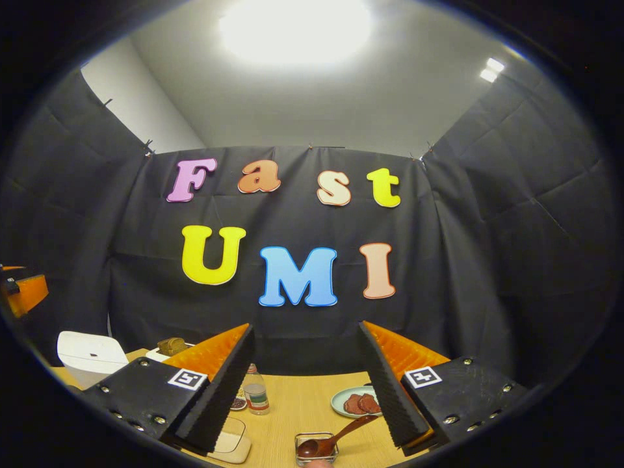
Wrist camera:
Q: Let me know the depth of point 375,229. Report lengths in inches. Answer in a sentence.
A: The z-distance from the camera to point 375,229 is 39.7 in.
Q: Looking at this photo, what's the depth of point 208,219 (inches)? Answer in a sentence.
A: In camera coordinates, point 208,219 has a depth of 38.2 in.
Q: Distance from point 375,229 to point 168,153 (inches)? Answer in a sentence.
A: The distance from point 168,153 to point 375,229 is 56.5 in.
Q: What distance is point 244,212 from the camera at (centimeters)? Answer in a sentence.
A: The range from the camera to point 244,212 is 100.4 cm.
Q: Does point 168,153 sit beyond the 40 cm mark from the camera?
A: Yes.
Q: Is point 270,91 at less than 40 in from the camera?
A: No.
